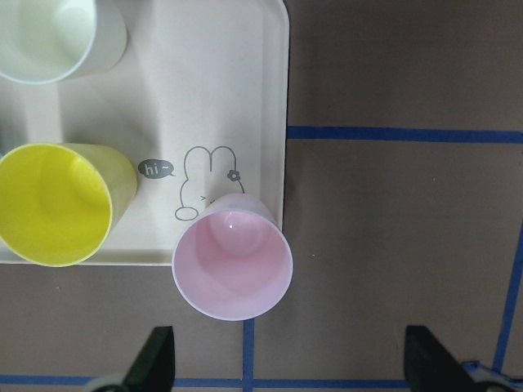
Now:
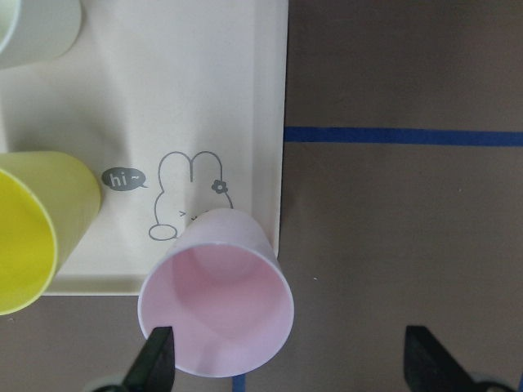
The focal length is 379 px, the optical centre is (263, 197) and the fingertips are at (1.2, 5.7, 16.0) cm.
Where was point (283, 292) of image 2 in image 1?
[284, 253]
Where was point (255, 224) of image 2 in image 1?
[263, 206]
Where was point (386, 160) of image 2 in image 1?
[374, 155]
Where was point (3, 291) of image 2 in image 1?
[63, 251]
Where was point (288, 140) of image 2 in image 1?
[290, 138]
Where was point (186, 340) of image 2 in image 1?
[207, 294]
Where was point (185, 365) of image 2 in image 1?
[206, 310]
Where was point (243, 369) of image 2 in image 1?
[251, 315]
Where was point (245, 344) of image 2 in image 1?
[253, 298]
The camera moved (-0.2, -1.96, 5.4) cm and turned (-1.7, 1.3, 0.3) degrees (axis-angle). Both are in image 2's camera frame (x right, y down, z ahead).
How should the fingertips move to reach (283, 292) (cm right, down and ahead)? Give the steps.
In image 1: (284, 253)
Lens distortion: small
Without the rotation = (284, 253) rotated by (1.7, -1.3, -0.3) degrees = (276, 241)
Shift in y = 241 - 292 = -51 px
Pixels from centre = 241 - 197 = 44 px
Depth = (focal length × move down - pixels from centre × move ahead) / shift = (379 × (-1.96) - 44 × 5.4) / (-51) = (-742.84 - 237.6) / (-51) = -980.44 / (-51) = 19.2 cm
Right of the camera = (x - centre x) × depth / focal length = (283 - 263) × 19.2 / 379 = 1.0 cm
Down from the camera = (y - centre y) × depth / focal length = (292 - 197) × 19.2 / 379 = 4.8 cm
Offset = (right, down, depth) - fingertips = (1.0, 4.8, 19.2) - (1.2, 5.7, 16.0) = (-0.2, -0.9, 3.2) cm
Would the fingertips close on that exact spot? no
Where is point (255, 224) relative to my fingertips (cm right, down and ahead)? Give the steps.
In image 1: (263, 206)
Lens distortion: small
Without the rotation = (263, 206) rotated by (1.7, -1.3, -0.3) degrees = (254, 195)
Shift in y = 195 - 224 = -29 px
Pixels from centre = 195 - 197 = -2 px
Depth = (focal length × move down - pixels from centre × move ahead) / shift = (379 × (-1.96) - (-2) × 5.4) / (-29) = (-742.84 - (-10.8)) / (-29) = -732.04 / (-29) = 25.2 cm
Right of the camera = (x - centre x) × depth / focal length = (255 - 263) × 25.2 / 379 = -0.5 cm
Down from the camera = (y - centre y) × depth / focal length = (224 - 197) × 25.2 / 379 = 1.8 cm
Offset = (right, down, depth) - fingertips = (-0.5, 1.8, 25.2) - (1.2, 5.7, 16.0) = (-1.7, -3.9, 9.2) cm
Would the fingertips close on that exact spot? no
